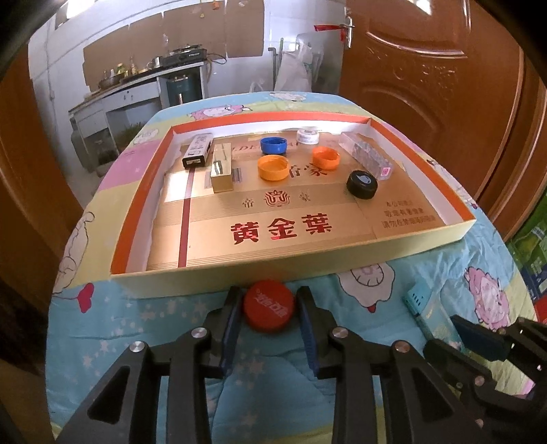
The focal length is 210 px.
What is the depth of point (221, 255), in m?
0.143
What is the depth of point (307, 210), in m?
0.170
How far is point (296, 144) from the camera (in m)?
0.243
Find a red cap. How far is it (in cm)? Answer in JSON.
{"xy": [268, 302], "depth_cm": 11.1}
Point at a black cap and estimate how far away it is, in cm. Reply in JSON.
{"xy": [361, 184], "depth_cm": 17.5}
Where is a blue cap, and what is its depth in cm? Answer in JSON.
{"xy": [270, 145], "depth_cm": 21.2}
